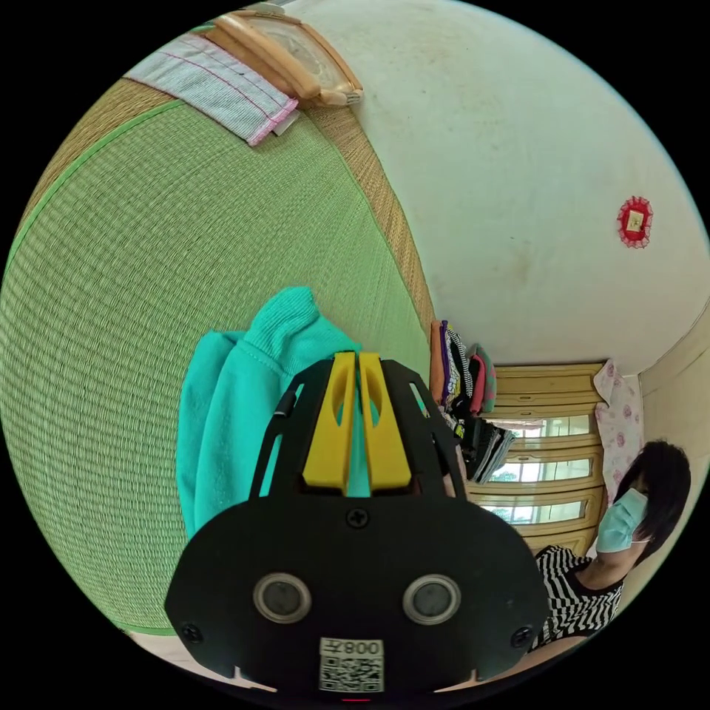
**Question:** How far into the scene is the spot at pixel x=296, y=277, counting from the camera? Round it. Tell me briefly.
**Answer:** Roughly 31 centimetres from the viewpoint.

**Question:** What is the distance between the camera and the spot at pixel x=518, y=321? Round it. Tell me briefly.
**Answer:** It's 143 centimetres away.

**Question:** Please tell me whether the spot at pixel x=486, y=455 or the spot at pixel x=325, y=502 is farther from the camera. Tell me briefly.
**Answer:** Probably the spot at pixel x=486, y=455.

